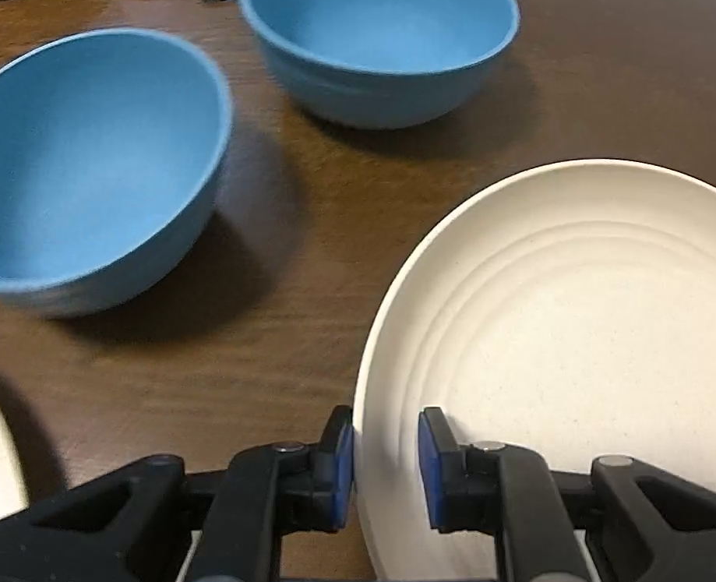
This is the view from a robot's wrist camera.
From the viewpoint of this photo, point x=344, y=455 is 12 cm away.
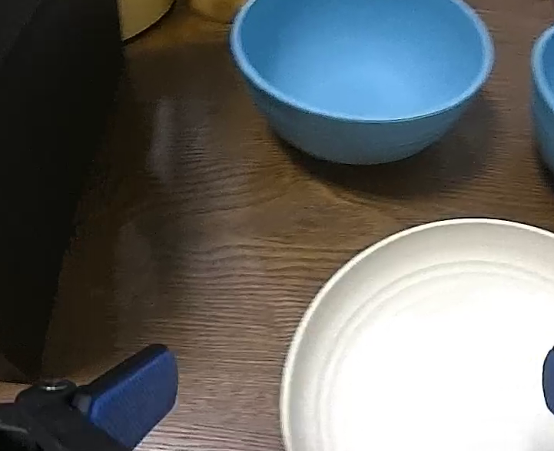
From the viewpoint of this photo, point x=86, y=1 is 30 cm away.
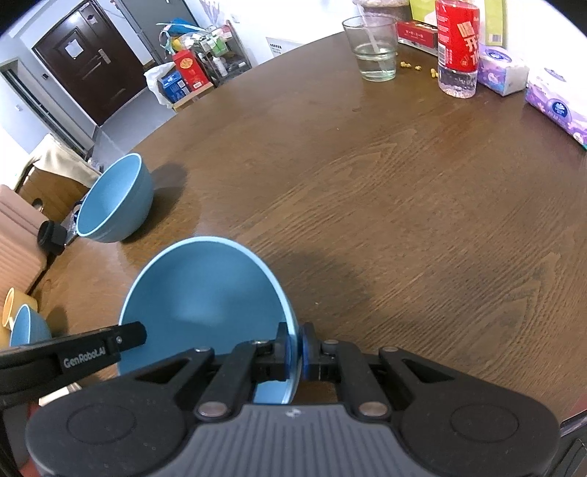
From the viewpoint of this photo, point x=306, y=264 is 25 cm away.
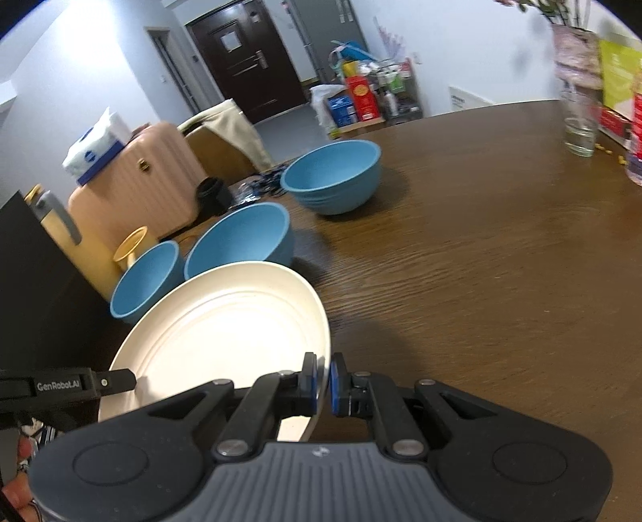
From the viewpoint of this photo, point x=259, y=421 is 6 cm away.
